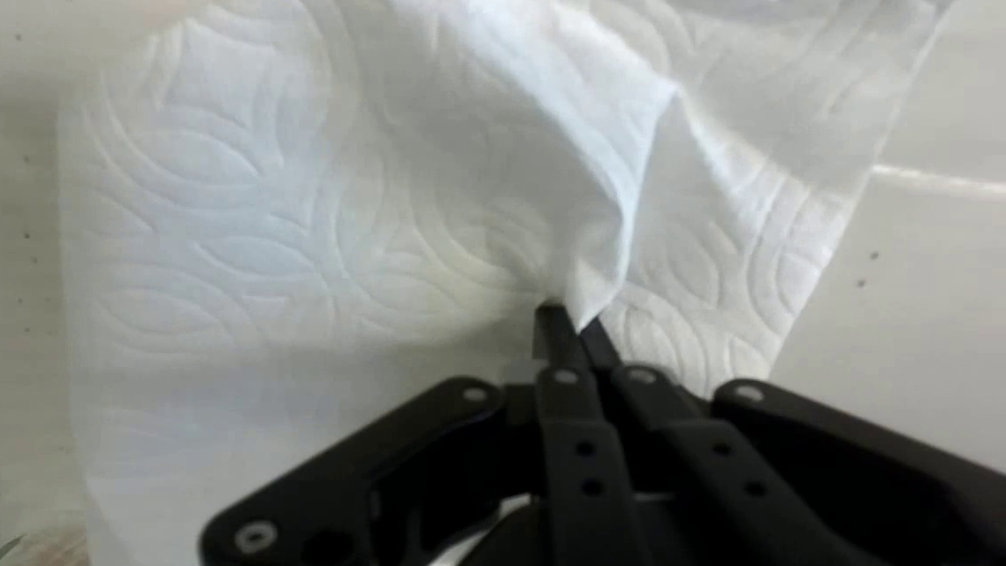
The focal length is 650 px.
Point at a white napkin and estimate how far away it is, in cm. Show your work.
Pixel: (399, 153)
Opposite edges: (67, 294), (820, 271)
Size in pixels = √((820 − 67)² + (294 − 271)²) = 753 px
Actual size ≈ 19.0 cm
Distance from the camera = focal length × actual size ÷ size in pixels = 650 × 19.0 ÷ 753 = 16.4 cm
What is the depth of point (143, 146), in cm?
15.7
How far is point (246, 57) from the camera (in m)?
0.148
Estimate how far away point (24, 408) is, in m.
0.209
